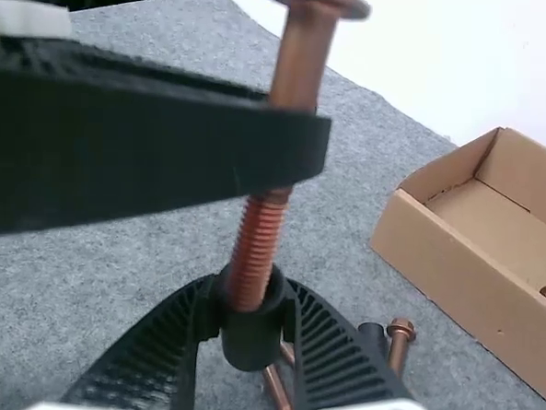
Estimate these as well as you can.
Measure the spot at x=392, y=175 to the spot at x=194, y=201, straight line. Measure in cm.
around 40 centimetres

distance the sleeve seen at x=248, y=344 and the spot at x=243, y=243
Measure in cm.
around 4 centimetres

The spot at x=521, y=388 — depth, in cm?
around 29 centimetres

Can you estimate how far the spot at x=152, y=25 is from the spot at x=513, y=330, in cm?
around 58 centimetres

Can you tell if the spot at x=392, y=175 is more than 23 centimetres away from the camera?
yes

what is distance between the spot at x=322, y=93 and the spot at x=521, y=388
Measure in cm.
around 39 centimetres

I'd like to know which is nearer the camera: the spot at x=513, y=330 or the spot at x=243, y=243.
the spot at x=243, y=243

